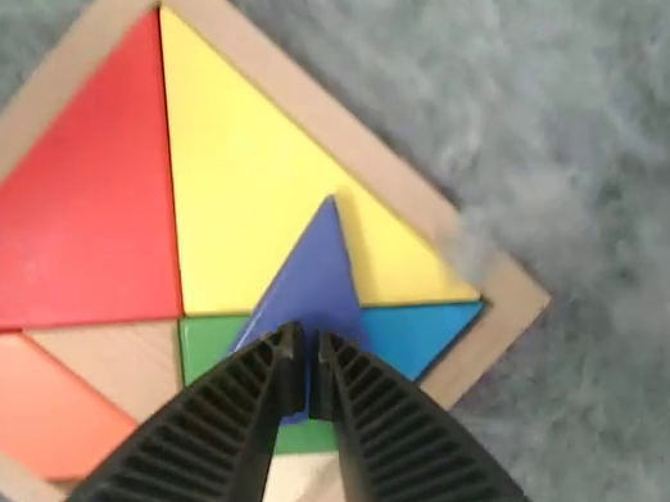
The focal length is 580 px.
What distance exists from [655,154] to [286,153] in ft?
0.30

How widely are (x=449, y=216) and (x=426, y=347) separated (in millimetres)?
31

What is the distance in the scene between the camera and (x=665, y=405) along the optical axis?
15.4 cm

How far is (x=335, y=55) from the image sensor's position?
0.14 m

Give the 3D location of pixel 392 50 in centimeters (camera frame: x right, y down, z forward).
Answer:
(1.4, -4.8, 13.9)

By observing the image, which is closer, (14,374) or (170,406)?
(170,406)

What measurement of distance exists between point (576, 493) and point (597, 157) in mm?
88

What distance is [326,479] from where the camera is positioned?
148 mm

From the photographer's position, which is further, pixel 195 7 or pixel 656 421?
pixel 656 421

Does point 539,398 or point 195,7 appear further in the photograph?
point 539,398

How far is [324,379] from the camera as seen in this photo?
113mm

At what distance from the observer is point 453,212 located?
137 mm

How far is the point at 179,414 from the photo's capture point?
0.312 ft

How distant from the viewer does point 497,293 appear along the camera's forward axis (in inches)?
5.49

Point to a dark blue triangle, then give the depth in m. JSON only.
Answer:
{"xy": [315, 280], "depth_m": 0.129}

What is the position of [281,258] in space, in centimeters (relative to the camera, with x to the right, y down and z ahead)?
(-1.2, 0.2, 13.5)

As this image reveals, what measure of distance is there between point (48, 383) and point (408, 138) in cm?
10.2

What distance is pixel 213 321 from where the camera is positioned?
5.29 inches
